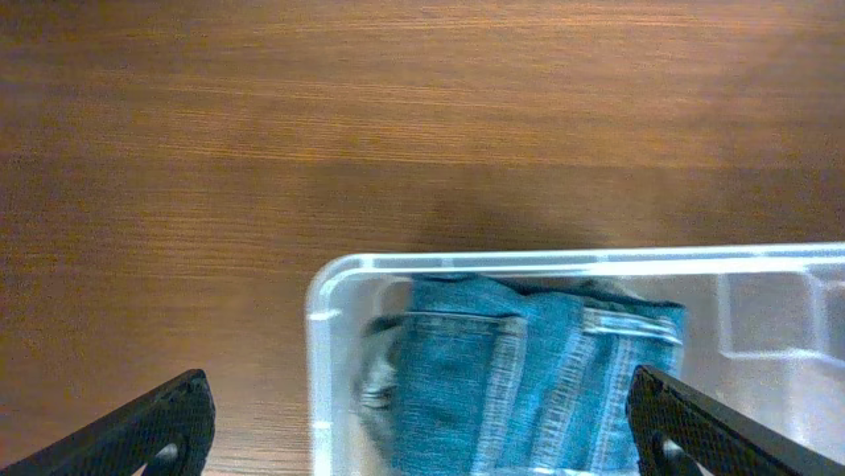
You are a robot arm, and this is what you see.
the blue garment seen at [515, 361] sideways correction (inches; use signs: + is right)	1.9
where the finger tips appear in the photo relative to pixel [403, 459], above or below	above
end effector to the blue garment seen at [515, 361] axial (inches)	4.2
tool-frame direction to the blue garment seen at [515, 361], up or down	down
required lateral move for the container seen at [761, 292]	right
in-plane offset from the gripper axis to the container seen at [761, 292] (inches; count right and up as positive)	[11.0, -4.8]
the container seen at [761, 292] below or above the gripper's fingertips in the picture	above
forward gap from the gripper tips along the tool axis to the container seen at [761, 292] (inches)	8.8
